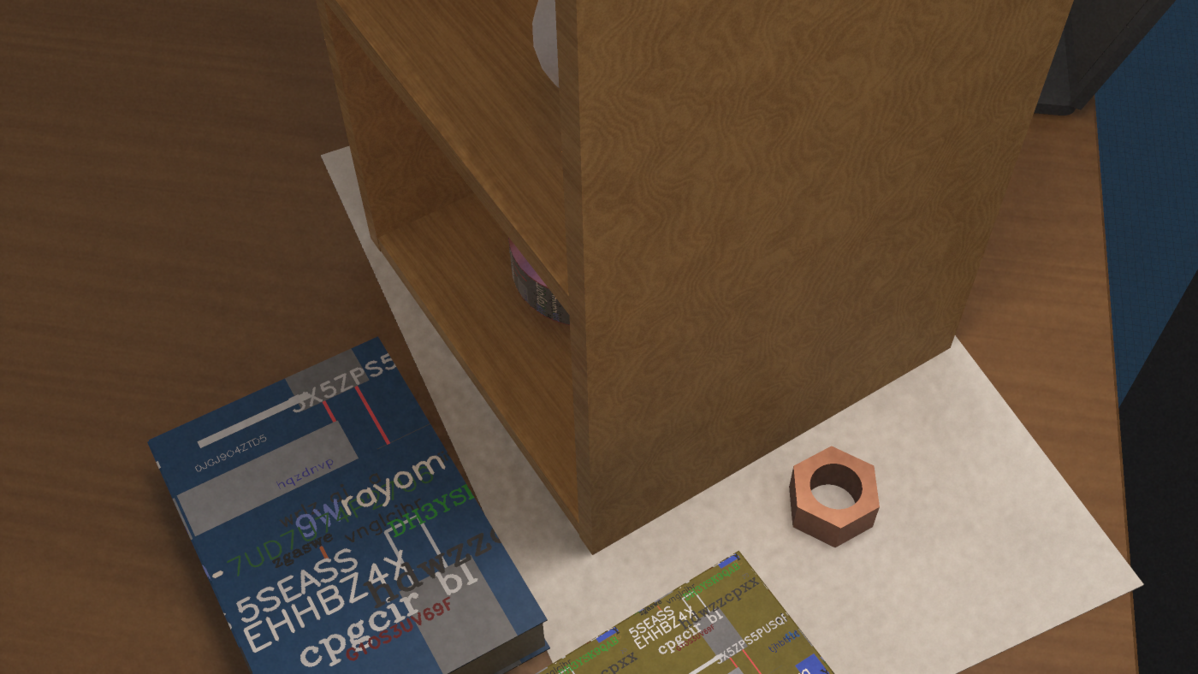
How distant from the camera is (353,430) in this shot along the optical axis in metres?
0.639

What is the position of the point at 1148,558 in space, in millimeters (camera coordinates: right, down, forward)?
(633, 255, 1537)

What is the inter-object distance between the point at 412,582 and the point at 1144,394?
4.196 feet

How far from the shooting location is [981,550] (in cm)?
63.4

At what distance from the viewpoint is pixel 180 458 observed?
2.070ft

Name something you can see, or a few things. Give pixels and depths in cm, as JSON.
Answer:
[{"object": "book", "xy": [346, 530], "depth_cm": 60.8}]

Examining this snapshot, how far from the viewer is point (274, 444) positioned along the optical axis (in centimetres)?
63.5

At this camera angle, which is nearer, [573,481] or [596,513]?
[596,513]

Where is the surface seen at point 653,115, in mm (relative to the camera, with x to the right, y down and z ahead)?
(17, -70, 418)

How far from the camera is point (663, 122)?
424mm

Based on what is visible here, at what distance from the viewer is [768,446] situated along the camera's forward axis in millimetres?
660

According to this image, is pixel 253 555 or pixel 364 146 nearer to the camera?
pixel 253 555

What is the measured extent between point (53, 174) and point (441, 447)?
323 mm

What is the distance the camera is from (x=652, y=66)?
401mm

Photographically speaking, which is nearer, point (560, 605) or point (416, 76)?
point (416, 76)

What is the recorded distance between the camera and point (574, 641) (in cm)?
61.0

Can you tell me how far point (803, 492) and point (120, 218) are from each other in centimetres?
41.7

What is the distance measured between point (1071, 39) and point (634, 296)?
1.499 feet
